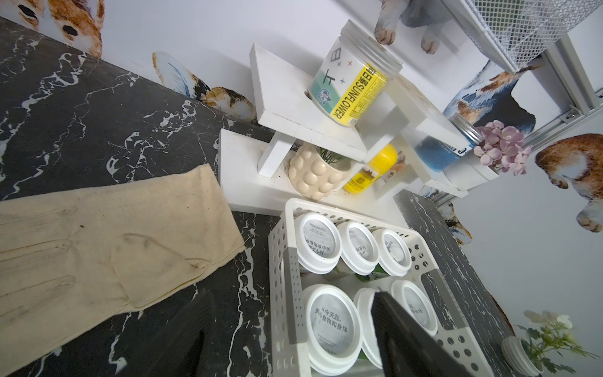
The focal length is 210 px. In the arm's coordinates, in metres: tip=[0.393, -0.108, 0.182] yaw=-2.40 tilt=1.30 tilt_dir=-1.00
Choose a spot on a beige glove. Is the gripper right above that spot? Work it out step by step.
Beige glove: at (98, 254)
Where the gripper would land: (204, 357)
Gap right in the picture ~ -0.115 m
Gap up in the picture ~ 0.061 m
Picture right, in the arm's axes = (cos(yaw), sin(yaw)) = (cos(-2.40), sin(-2.40)) = (-0.737, -0.675)
Picture up, in the arm's axes = (-sin(yaw), cos(yaw)) = (0.675, -0.737)
Move = gap right * picture right + gap up * picture up = -0.115 * (-0.737, -0.675) + 0.061 * (0.675, -0.737) = (0.126, 0.033) m
New position = tip + move = (0.393, -0.108) + (0.126, 0.033) = (0.519, -0.075) m
Distance to move = sqrt(0.126**2 + 0.033**2) = 0.130 m
Lined up (within 0.02 m)? 0.130 >= 0.02, so no
